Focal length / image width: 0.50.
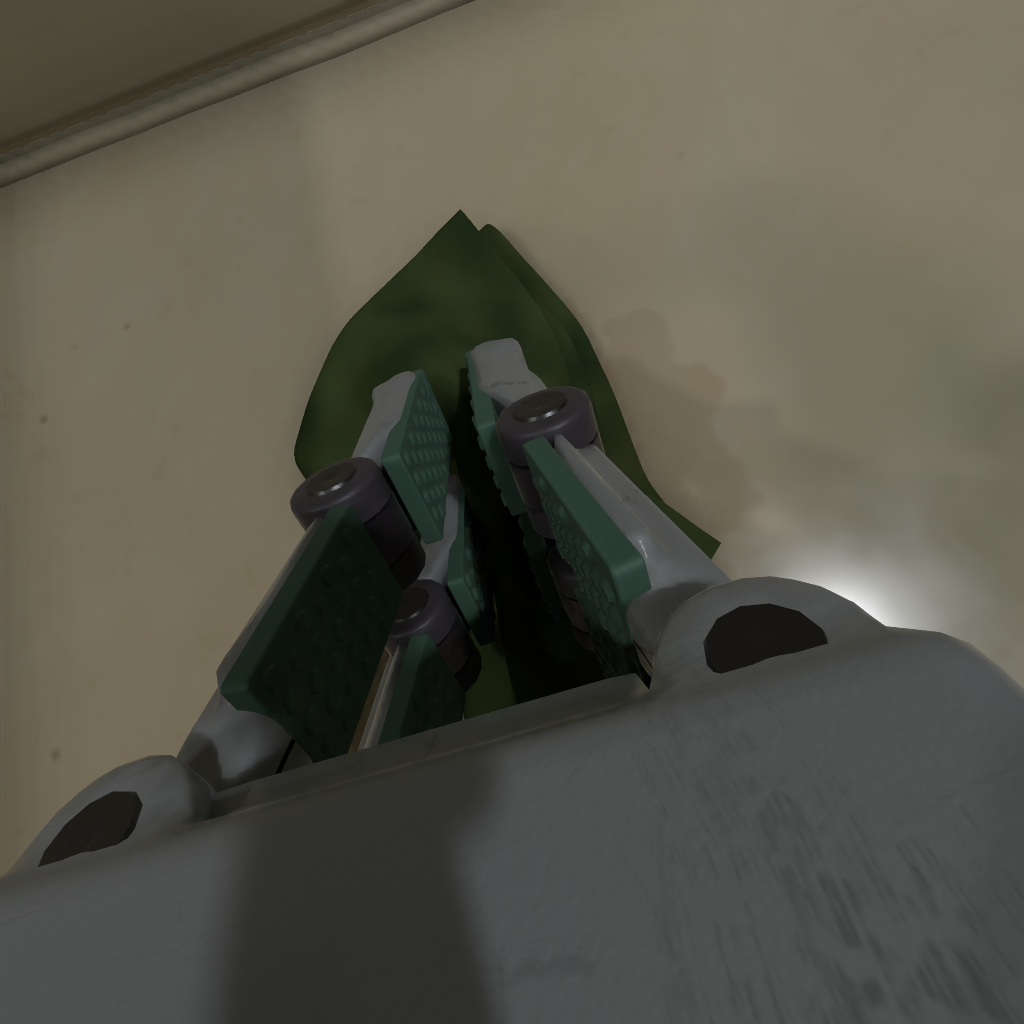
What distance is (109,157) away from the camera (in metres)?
0.221

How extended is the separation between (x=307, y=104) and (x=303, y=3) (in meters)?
0.030

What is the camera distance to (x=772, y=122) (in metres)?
0.175

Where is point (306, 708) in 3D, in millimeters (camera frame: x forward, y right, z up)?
(64, -24, -23)

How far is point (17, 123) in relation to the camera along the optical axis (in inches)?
8.33

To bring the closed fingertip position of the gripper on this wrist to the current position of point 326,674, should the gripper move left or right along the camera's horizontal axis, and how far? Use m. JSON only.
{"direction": "left", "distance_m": 0.016}

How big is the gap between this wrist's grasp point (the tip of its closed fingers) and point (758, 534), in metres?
0.082

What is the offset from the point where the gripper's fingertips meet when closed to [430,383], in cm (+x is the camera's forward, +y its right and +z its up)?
(0.8, -1.4, 2.5)

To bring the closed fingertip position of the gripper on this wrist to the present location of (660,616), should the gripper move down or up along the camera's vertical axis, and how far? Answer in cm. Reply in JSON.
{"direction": "down", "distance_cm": 1.8}

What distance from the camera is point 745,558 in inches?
6.00

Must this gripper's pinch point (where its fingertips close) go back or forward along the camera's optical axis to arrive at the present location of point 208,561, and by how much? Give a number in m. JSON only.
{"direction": "forward", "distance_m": 0.052}

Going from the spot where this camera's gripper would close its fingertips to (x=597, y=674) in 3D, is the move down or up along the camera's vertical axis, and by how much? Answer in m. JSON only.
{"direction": "down", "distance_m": 0.042}

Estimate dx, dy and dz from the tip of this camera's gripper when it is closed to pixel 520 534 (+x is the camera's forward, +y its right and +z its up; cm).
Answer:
(0.1, 0.9, -1.3)

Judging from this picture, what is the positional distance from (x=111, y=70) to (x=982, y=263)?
0.306 meters

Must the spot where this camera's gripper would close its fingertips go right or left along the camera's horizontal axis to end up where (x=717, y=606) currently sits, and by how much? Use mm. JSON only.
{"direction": "right", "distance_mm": 24}

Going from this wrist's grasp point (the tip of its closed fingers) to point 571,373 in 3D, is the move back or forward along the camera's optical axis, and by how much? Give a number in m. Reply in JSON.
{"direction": "forward", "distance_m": 0.033}

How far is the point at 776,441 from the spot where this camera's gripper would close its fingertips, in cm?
9.0

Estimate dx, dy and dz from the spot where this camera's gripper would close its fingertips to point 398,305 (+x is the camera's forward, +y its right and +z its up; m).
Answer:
(0.038, -0.028, 0.056)

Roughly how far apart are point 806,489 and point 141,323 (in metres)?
0.238

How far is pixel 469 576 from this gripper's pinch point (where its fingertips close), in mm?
28
